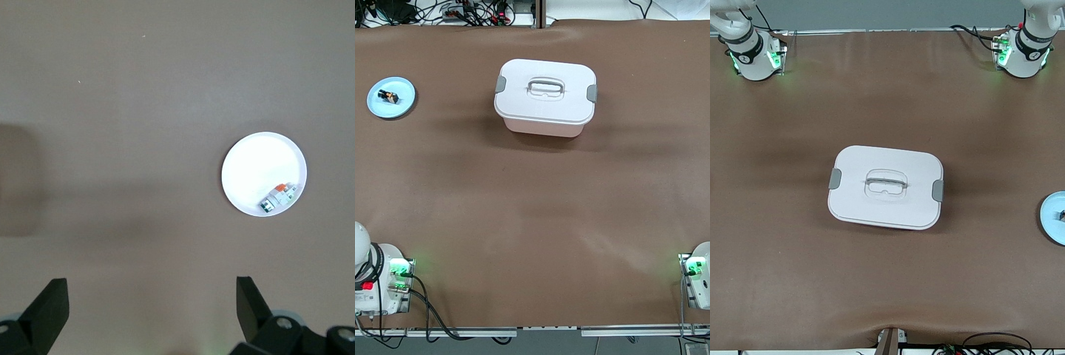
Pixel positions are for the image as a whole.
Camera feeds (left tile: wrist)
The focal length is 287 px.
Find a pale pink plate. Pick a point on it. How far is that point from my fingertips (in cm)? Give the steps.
Where the fingertips would meet: at (152, 283), depth ≈ 16.4 cm
Pale pink plate: at (251, 167), depth ≈ 62.8 cm
Ahead = object depth − fingertip depth = 62.8 − 16.4 = 46.4 cm
Right of the fingertips ≈ 18.6 cm
Down from the fingertips ≈ -8.4 cm
Total distance = √(ahead² + right² + down²) = √(46.4² + 18.6² + (-8.4)²) = 50.7 cm
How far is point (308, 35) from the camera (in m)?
0.595
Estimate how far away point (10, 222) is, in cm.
65.6
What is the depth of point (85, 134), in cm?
62.8
